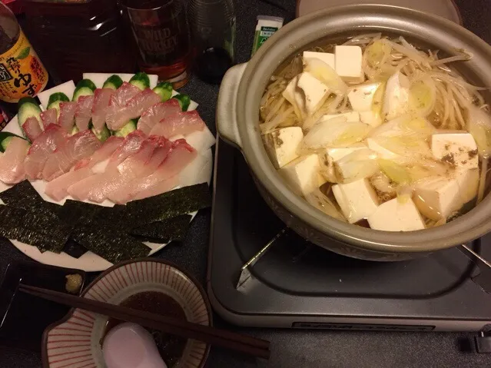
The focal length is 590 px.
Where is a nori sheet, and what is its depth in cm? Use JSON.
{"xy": [168, 204], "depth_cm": 58.0}
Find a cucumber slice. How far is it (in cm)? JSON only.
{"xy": [28, 111], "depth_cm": 63.5}
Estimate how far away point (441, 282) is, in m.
0.505
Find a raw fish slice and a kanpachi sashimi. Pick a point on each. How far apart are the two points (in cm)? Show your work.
Raw fish slice: pixel (111, 165), depth ≈ 61.3 cm
Kanpachi sashimi: pixel (70, 154), depth ≈ 62.4 cm
Offset in the image plane ≈ 4.8 cm
Depth offset = 62.4 - 61.3 = 1.1 cm
Total distance = √(offset in the image plane² + depth offset²) = √(4.8² + 1.1²) = 4.9 cm
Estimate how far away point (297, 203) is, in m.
0.419
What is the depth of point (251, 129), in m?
0.442
